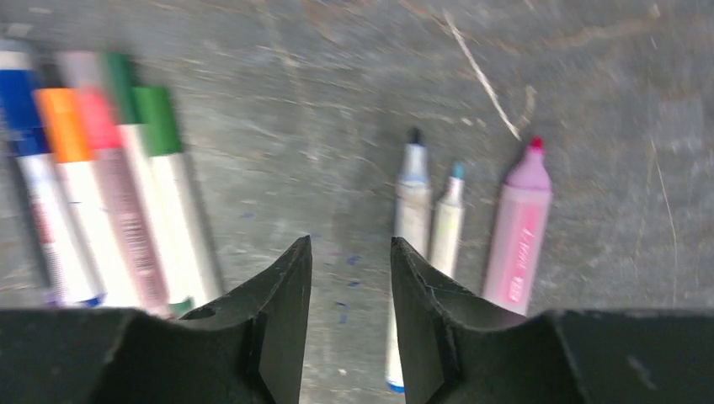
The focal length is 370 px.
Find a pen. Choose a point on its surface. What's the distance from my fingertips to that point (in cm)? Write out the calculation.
Where the fingertips would meet: at (351, 244), depth ≈ 15.0 cm
Pen: at (162, 145), depth ≈ 16.2 cm
Forward = object depth - fingertip depth = 16.2 - 15.0 = 1.2 cm
Right of the fingertips ≈ -8.5 cm
Down from the fingertips ≈ -4.3 cm
Total distance = √(forward² + right² + down²) = √(1.2² + (-8.5)² + (-4.3)²) = 9.6 cm
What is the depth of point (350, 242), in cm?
18.8
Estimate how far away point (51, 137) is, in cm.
15.1
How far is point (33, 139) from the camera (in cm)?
14.8
